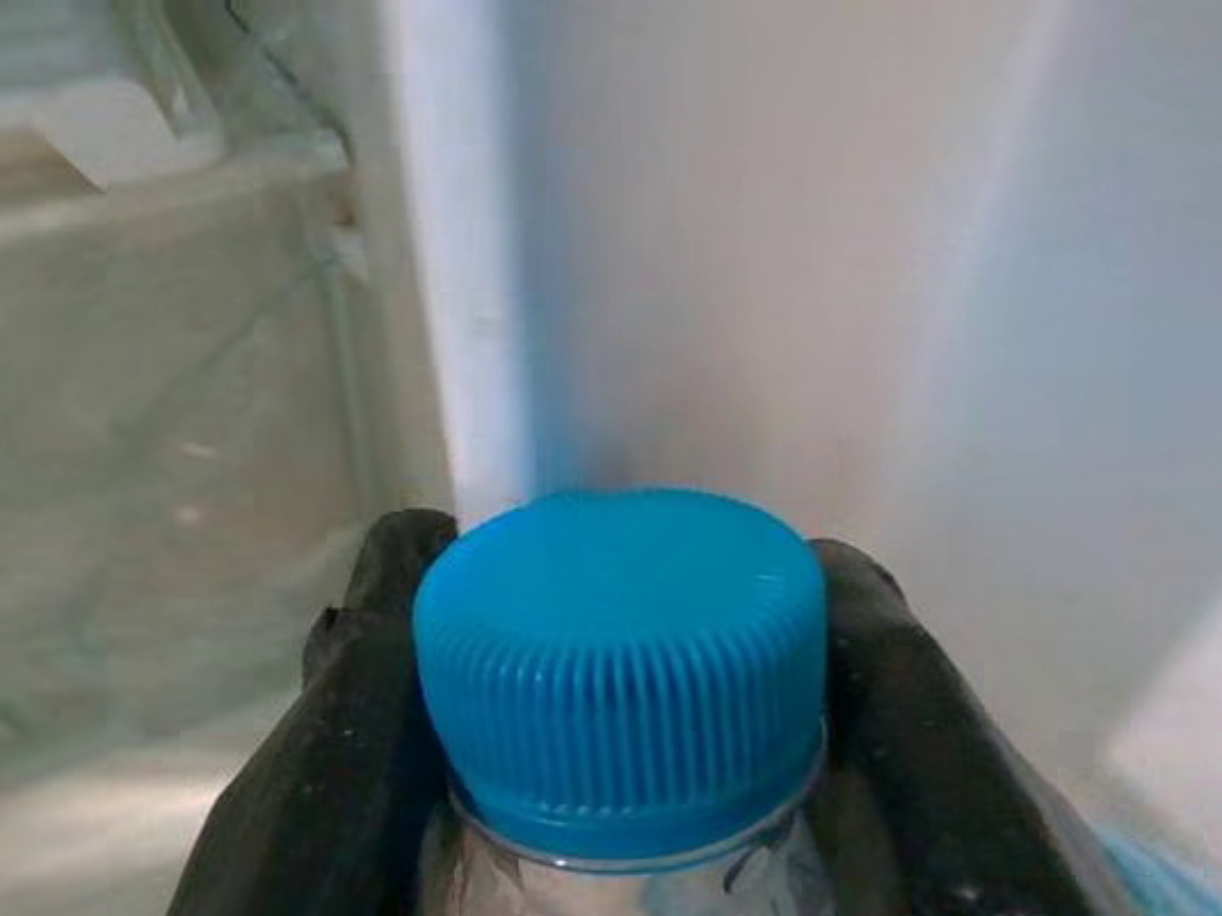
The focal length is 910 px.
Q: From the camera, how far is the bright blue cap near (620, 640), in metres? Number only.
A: 0.061
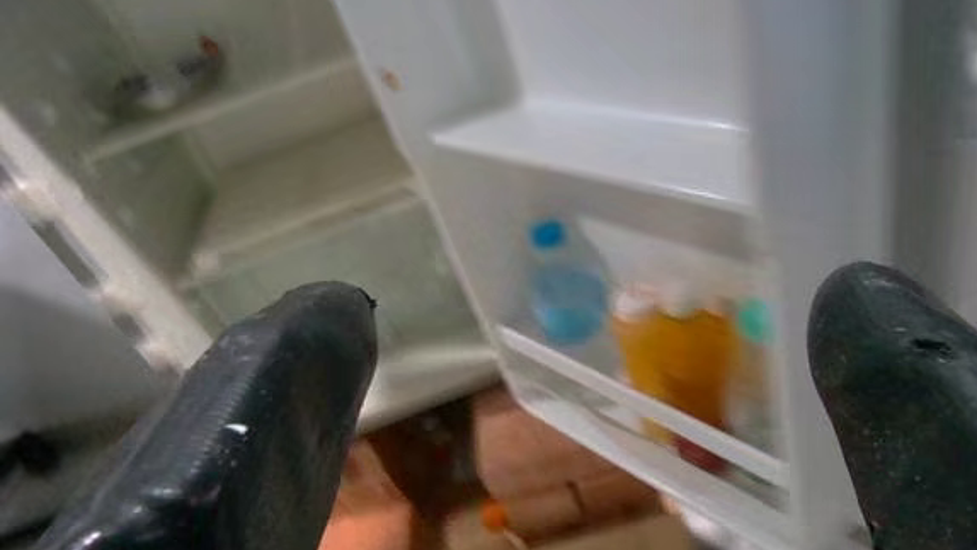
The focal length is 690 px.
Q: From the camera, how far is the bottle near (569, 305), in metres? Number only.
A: 0.644
